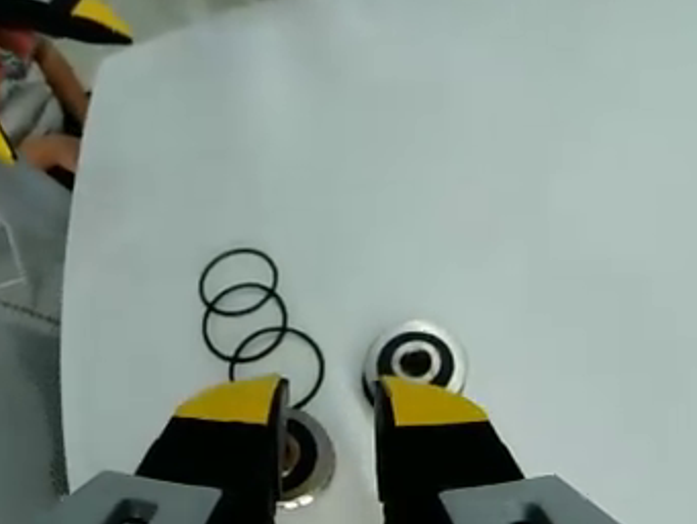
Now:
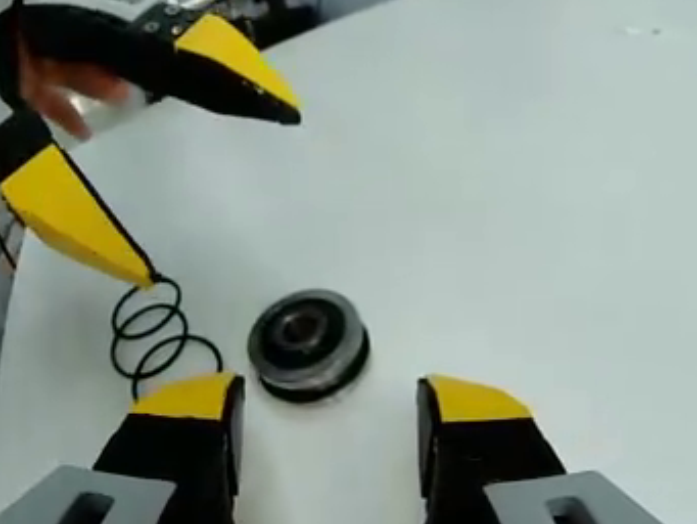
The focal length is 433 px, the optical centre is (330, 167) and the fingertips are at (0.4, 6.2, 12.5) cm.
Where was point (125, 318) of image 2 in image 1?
[217, 291]
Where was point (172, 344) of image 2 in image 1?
[272, 334]
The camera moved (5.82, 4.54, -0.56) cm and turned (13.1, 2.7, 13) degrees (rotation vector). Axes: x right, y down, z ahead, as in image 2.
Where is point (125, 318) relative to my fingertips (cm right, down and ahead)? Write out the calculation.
Match in image 1: (217, 291)
Lens distortion: too large to triangulate
Depth by eye ≈ 19.9 cm
Right of the camera ≈ -10.7 cm
Down from the camera ≈ 7.9 cm
Offset = (right, down, depth) - fingertips = (-10.7, 7.9, 19.9) - (0.4, 6.2, 12.5) = (-11.1, 1.7, 7.4) cm
Between the fingers? no
